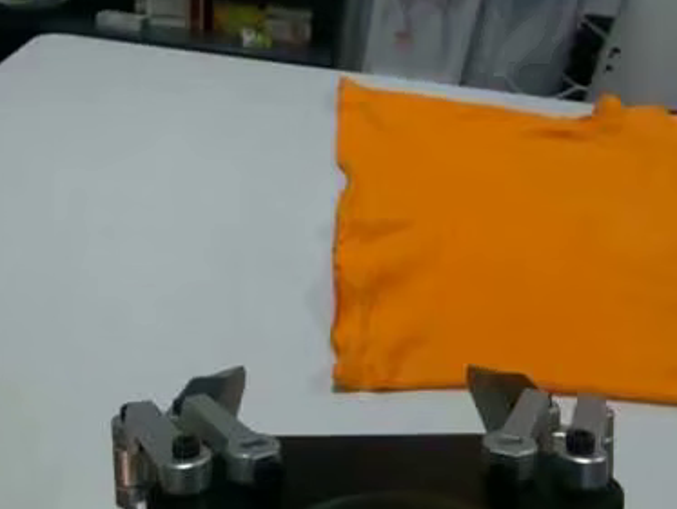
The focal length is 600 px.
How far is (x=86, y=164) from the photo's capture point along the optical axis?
1.559ft

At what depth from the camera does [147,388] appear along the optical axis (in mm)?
310

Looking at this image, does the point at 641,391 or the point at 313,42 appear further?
the point at 313,42

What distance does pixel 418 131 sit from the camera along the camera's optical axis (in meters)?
0.61

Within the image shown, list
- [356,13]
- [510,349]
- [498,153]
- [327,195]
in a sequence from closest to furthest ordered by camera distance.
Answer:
1. [510,349]
2. [327,195]
3. [498,153]
4. [356,13]

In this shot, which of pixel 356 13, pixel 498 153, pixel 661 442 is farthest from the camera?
pixel 356 13

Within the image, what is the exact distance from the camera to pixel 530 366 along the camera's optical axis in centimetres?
35.6

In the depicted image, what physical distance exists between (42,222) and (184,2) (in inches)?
63.70

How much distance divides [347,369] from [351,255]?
106 mm

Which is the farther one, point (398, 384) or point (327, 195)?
point (327, 195)

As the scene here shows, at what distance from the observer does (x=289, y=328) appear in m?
0.36

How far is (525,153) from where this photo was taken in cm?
60.7

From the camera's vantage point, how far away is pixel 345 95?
644mm

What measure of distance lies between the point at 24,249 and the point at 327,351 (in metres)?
0.21

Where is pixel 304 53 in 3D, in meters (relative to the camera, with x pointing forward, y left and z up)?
(1.809, 0.106, 0.613)

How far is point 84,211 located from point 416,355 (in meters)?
0.26

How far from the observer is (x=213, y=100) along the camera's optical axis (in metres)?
0.61

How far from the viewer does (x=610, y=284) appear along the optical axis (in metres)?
0.44

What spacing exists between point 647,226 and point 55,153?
50.5cm

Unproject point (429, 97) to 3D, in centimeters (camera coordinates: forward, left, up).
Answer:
(69.0, -10.5, 18.3)

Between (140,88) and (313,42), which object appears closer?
(140,88)

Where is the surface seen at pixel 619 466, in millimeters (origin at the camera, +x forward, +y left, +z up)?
(309, -145, -109)

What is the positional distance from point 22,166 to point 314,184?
9.10 inches
